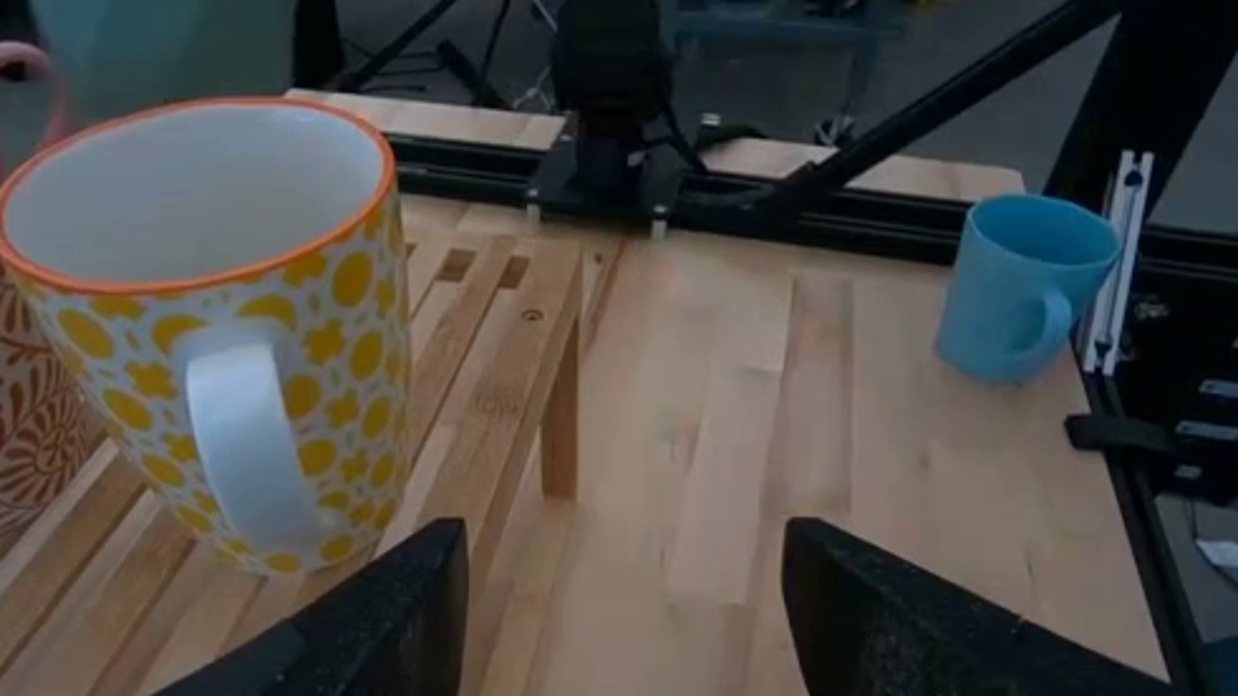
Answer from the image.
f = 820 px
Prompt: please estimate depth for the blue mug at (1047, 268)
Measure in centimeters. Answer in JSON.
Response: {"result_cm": 47.0}

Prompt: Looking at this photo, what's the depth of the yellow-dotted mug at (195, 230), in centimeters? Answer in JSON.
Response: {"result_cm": 20.7}

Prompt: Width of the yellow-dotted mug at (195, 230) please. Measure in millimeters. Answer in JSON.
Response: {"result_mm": 73}

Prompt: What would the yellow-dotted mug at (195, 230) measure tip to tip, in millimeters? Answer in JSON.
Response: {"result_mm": 119}

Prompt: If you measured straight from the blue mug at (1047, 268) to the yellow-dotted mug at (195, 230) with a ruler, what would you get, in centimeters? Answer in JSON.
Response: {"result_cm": 46.0}

